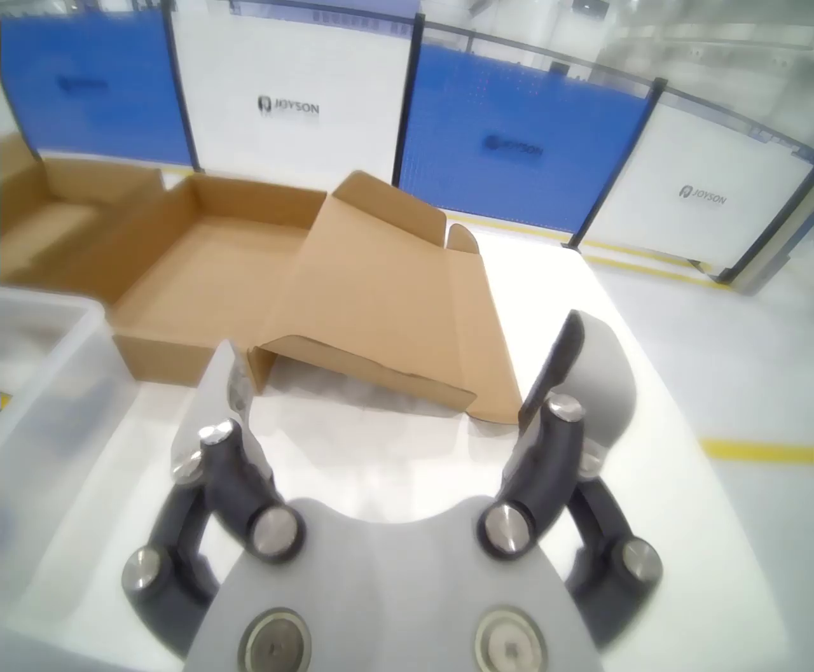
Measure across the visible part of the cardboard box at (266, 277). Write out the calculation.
Real size: about 49.3 cm
Opposite edges: (75, 255), (493, 304)
Size in the image = sqrt((493 - 75)^2 + (304 - 255)^2) = 421 px
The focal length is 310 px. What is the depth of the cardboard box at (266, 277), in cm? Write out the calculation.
Depth = focal length * real size / size in the image = 310 * 49.3 / 421 = 36.3 cm
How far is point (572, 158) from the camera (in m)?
2.08
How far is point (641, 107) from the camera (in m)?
1.84
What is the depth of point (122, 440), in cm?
24.3
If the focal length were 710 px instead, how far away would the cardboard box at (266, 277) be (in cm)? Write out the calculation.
Depth = focal length * real size / size in the image = 710 * 49.3 / 421 = 83.1 cm
